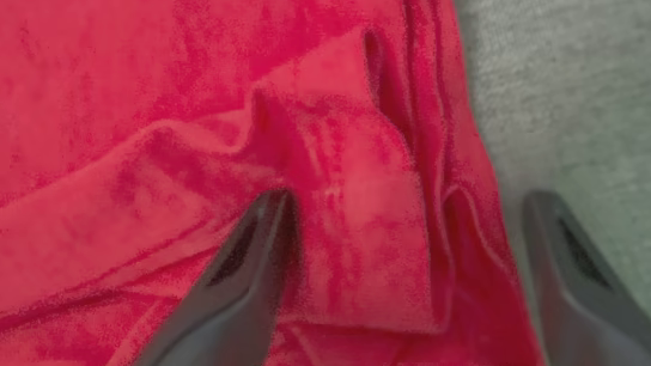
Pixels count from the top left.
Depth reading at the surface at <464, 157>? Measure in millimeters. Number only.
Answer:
92
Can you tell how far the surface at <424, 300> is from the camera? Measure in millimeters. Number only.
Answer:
90
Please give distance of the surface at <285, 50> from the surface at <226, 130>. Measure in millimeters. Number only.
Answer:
16
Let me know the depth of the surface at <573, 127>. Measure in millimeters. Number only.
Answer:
89
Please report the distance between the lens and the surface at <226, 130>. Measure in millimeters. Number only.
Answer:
100
